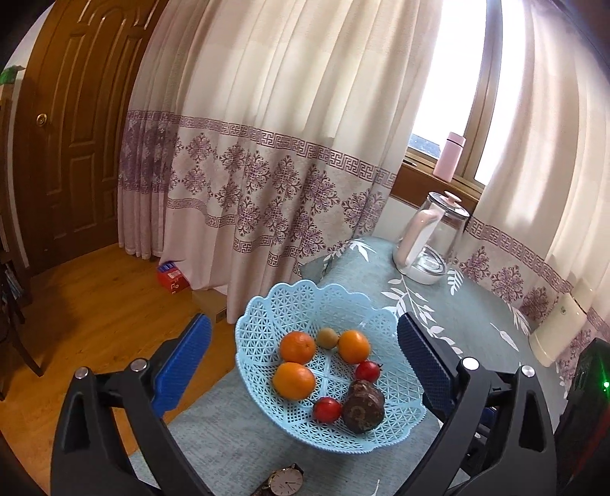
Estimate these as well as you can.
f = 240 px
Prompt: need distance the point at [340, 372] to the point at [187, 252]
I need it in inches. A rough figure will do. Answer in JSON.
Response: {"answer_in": 45}

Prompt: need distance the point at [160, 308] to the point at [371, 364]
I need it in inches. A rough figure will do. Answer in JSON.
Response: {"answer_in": 46}

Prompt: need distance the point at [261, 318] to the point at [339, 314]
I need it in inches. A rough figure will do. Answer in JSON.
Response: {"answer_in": 4}

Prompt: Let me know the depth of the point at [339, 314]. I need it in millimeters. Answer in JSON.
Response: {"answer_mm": 307}

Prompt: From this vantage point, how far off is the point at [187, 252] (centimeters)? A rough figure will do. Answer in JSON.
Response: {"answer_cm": 116}

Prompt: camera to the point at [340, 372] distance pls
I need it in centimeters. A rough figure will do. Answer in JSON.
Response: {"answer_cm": 25}

